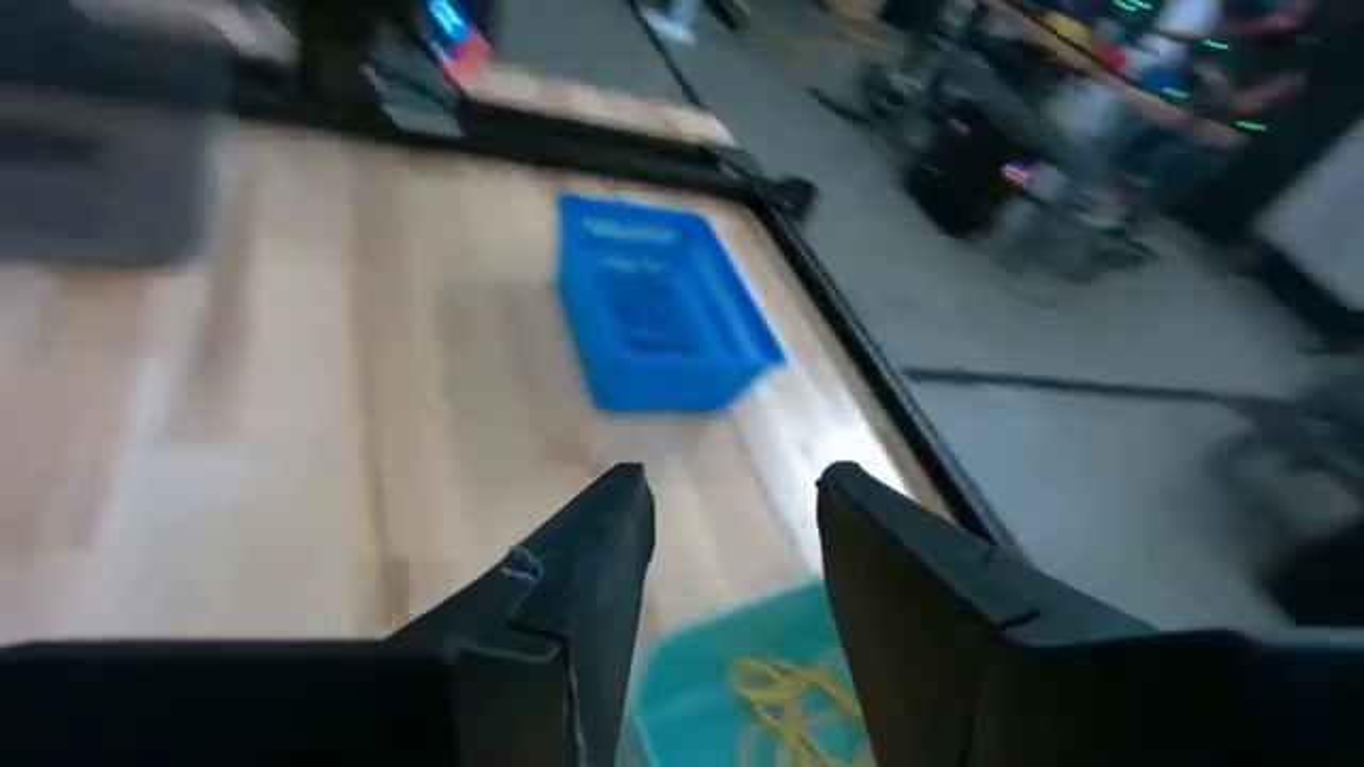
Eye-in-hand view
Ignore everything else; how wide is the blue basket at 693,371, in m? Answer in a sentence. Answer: To grasp the blue basket at 693,371, the gripper must open about 0.120 meters.
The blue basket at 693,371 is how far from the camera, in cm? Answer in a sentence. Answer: From the viewpoint of this photo, the blue basket at 693,371 is 38.8 centimeters away.
